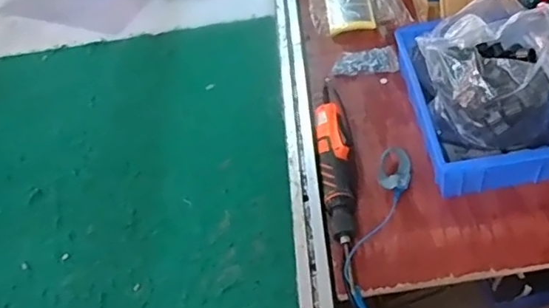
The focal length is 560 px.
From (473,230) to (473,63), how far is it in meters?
0.221

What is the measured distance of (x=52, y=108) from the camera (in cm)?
96.8

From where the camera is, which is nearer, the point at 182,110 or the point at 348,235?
the point at 348,235

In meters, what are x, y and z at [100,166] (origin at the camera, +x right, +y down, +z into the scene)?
(-0.253, 0.015, 0.863)

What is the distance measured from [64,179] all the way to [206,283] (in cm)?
28.7

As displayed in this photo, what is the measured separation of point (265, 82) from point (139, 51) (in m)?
0.266

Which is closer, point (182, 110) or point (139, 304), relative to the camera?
point (139, 304)

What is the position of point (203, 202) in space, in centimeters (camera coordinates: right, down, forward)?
(-9.4, 6.4, 79.9)

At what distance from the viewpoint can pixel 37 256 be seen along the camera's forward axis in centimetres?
79.3

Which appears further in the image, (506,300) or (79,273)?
(506,300)

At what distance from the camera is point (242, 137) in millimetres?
850

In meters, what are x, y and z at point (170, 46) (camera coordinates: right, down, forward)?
(-0.185, -0.199, 1.023)

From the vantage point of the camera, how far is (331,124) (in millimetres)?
824

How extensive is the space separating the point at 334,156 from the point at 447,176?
0.533 ft

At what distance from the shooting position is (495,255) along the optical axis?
27.45 inches

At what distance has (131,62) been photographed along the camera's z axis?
1.013 metres

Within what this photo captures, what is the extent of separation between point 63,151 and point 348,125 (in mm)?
438

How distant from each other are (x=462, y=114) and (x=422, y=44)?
0.346ft

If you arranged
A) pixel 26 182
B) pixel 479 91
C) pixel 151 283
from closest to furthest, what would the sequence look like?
pixel 479 91 < pixel 151 283 < pixel 26 182

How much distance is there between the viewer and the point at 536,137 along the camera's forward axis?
0.711m

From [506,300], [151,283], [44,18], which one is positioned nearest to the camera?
[151,283]

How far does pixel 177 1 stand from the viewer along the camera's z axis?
3.570 feet

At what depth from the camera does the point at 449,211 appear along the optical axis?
747 millimetres
